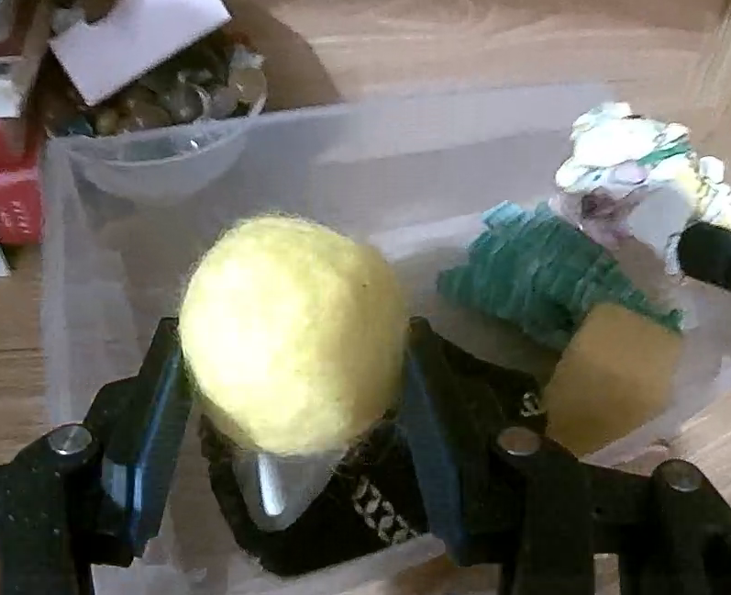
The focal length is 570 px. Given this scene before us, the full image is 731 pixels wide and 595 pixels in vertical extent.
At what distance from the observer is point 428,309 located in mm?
251

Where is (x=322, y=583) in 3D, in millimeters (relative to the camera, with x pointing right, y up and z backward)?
(-7, -61, -109)

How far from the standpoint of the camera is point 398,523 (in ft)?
0.432

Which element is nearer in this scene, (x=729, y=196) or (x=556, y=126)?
(x=729, y=196)

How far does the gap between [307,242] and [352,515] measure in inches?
2.82

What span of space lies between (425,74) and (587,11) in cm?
13.7

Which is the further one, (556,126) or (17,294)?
(556,126)

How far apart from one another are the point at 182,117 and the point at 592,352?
0.184 m

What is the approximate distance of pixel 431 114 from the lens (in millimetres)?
227

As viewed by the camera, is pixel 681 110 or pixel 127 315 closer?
pixel 127 315

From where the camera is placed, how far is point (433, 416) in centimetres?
9.1

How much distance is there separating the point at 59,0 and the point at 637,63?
42.8cm

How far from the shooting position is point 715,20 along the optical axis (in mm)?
389

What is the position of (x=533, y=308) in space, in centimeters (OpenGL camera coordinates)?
(6.9, -0.6, -22.5)

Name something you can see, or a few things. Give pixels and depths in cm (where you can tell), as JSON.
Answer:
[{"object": "yellow felt ball", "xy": [292, 333], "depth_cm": 9.9}, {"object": "clear plastic bin", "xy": [149, 150]}, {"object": "yellow sponge", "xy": [616, 379], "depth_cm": 16.2}]

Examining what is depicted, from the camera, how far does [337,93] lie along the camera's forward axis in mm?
338

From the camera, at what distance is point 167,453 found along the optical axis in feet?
0.286

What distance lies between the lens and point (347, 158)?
9.00 inches
